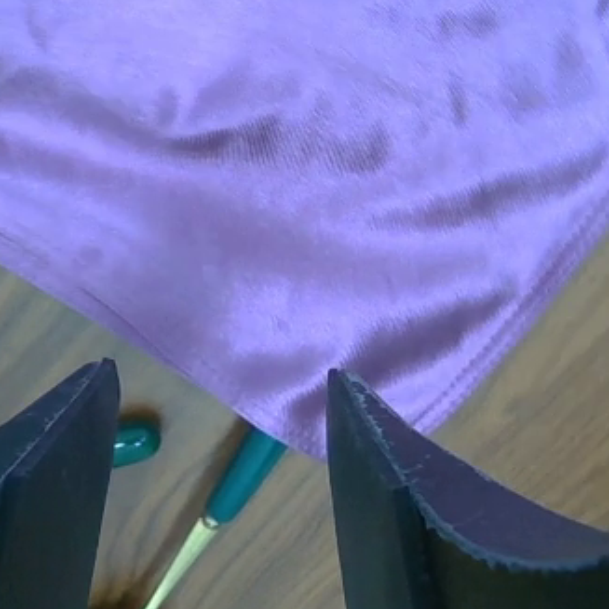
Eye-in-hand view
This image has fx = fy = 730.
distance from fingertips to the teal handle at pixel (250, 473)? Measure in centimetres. about 10cm
